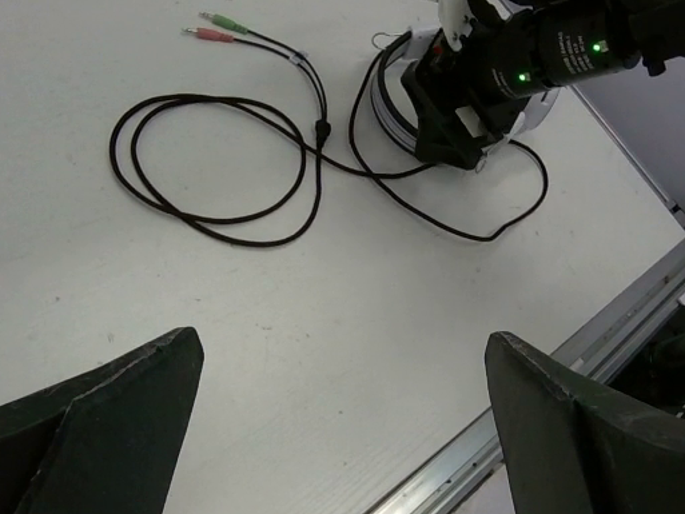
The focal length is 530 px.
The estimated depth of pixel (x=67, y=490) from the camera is 8 cm.
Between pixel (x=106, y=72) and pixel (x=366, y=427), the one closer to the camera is pixel (x=366, y=427).
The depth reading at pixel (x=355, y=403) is 41 cm.
